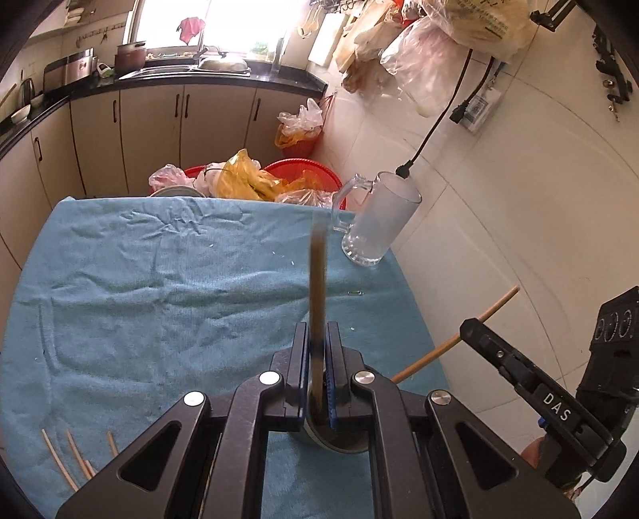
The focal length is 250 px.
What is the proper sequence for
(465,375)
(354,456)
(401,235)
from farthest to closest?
(401,235) → (465,375) → (354,456)

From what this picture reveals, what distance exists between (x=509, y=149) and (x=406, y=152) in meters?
0.30

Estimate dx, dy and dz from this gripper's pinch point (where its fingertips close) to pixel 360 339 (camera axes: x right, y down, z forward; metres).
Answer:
(0.061, 0.068, 0.201)

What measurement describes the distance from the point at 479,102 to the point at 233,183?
0.66 meters

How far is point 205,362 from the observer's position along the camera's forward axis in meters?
0.24

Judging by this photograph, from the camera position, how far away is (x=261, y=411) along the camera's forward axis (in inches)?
2.47

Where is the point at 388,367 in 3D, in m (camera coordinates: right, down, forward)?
(0.100, 0.142, 0.315)

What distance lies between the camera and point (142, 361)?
211 mm

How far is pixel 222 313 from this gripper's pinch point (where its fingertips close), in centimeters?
19.9

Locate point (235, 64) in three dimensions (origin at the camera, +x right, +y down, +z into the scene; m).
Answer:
(-0.441, -1.078, 0.927)

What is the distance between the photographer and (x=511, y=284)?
33.1 cm

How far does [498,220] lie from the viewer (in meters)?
0.35

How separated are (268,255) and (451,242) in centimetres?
37.1

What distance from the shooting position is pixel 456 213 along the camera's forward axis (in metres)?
0.45

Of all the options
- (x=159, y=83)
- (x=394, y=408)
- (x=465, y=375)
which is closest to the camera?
(x=394, y=408)

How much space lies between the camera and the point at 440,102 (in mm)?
403

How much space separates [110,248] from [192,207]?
0.530 feet

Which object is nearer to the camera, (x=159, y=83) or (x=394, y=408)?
(x=394, y=408)

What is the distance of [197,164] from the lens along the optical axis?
118.5cm

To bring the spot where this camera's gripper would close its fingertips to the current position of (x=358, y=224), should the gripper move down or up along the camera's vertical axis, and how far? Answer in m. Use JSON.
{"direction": "up", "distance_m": 0.101}

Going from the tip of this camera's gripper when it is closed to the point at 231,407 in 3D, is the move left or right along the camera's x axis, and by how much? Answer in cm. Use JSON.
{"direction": "left", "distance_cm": 2.5}

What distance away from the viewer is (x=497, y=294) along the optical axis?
356 mm

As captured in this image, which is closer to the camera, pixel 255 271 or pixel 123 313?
pixel 123 313

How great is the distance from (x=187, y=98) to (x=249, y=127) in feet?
1.24

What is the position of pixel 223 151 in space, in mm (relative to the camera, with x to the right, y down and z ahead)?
(-515, -625, 1174)

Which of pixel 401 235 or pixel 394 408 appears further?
pixel 401 235

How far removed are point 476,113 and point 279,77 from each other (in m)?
1.17
